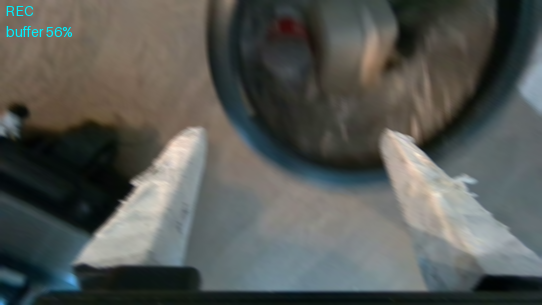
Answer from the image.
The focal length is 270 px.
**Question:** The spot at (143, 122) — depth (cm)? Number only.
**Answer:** 55.6

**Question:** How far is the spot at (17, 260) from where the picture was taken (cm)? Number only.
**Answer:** 37.0

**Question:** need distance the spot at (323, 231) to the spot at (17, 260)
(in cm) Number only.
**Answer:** 56.4

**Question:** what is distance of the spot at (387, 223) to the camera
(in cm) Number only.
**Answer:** 66.9

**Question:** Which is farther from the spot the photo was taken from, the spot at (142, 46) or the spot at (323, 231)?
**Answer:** spot at (323, 231)

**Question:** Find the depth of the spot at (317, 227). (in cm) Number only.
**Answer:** 66.9

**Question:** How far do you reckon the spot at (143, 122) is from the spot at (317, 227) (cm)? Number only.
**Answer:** 45.9

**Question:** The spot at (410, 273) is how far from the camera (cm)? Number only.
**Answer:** 74.1

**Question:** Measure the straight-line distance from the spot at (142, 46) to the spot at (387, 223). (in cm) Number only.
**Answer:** 65.8

